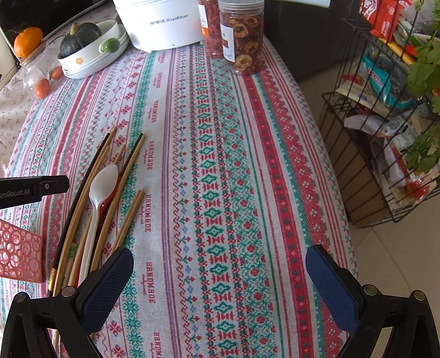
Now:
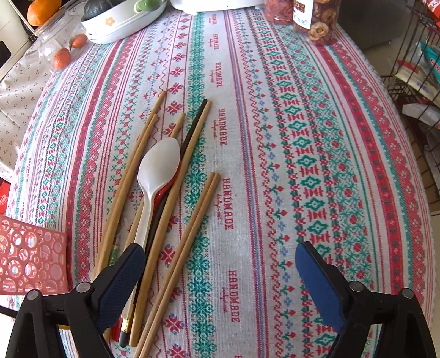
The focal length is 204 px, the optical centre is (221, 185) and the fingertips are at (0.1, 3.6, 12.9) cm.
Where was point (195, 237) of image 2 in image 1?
[125, 237]
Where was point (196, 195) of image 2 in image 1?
[128, 206]
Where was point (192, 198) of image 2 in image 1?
[125, 209]
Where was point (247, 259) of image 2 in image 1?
[159, 254]
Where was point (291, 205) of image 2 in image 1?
[193, 214]
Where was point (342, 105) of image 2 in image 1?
[252, 128]
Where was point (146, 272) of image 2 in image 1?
[93, 262]
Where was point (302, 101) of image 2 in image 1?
[215, 129]
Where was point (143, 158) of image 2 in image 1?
[93, 179]
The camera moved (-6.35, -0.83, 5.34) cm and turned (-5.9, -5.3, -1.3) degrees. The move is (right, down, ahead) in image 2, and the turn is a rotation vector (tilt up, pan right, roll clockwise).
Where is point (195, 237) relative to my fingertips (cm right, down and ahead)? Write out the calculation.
Same point in image 1: (125, 237)
Lens distortion: too large to triangulate
Depth ≈ 15.3 cm
Right of the camera = (x - centre x) * depth / focal length = (195 - 221) * 15.3 / 204 = -1.9 cm
Down from the camera = (y - centre y) * depth / focal length = (237 - 185) * 15.3 / 204 = 3.9 cm
Offset = (right, down, depth) - fingertips = (-1.9, 3.9, 15.3) - (0.1, 3.6, 12.9) = (-2.0, 0.3, 2.4) cm
Between the fingers? no
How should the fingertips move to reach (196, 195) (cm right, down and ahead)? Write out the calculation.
Same point in image 1: (128, 206)
Lens distortion: too large to triangulate
Depth ≈ 16.4 cm
Right of the camera = (x - centre x) * depth / focal length = (196 - 221) * 16.4 / 204 = -2.0 cm
Down from the camera = (y - centre y) * depth / focal length = (195 - 185) * 16.4 / 204 = 0.8 cm
Offset = (right, down, depth) - fingertips = (-2.0, 0.8, 16.4) - (0.1, 3.6, 12.9) = (-2.1, -2.8, 3.5) cm
Between the fingers? no
